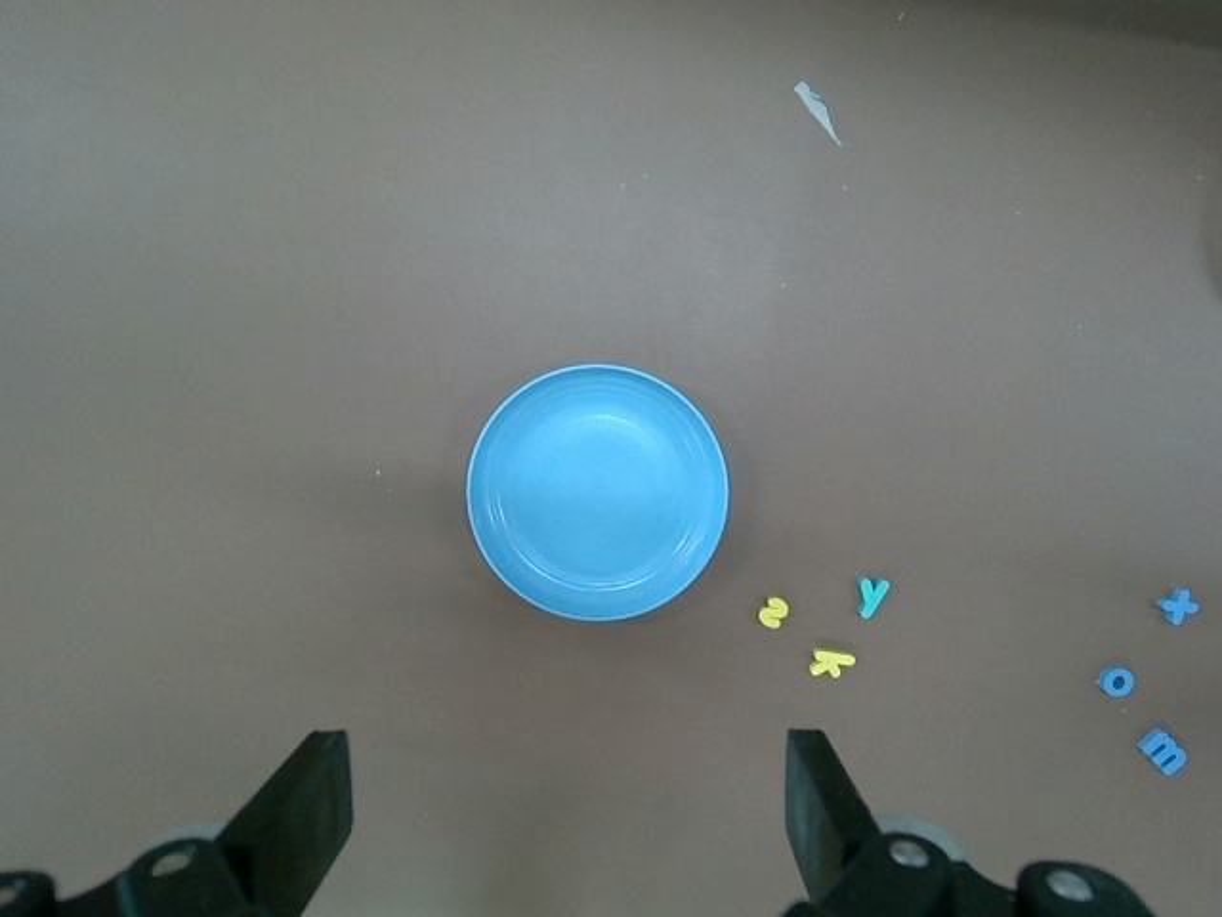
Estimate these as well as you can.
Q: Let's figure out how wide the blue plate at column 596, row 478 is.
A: Around 19.7 cm.
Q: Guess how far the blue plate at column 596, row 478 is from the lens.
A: Around 57.8 cm.
